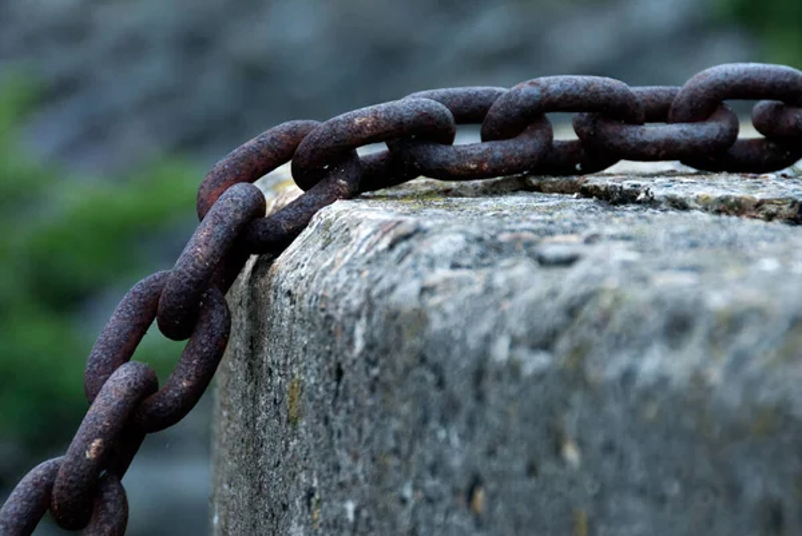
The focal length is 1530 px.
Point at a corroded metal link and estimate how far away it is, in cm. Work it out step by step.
Pixel: (98, 443)
Opposite edges: (58, 523), (137, 362)
Apparent size = √((137 - 58)² + (523 - 362)²) = 179 px
True size ≈ 9.0 cm
Depth = focal length × true size / apparent size = 1530 × 9.0 / 179 = 76.9 cm
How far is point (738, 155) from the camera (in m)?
0.94
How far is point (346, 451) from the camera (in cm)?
69.1
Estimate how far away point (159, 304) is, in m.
0.81
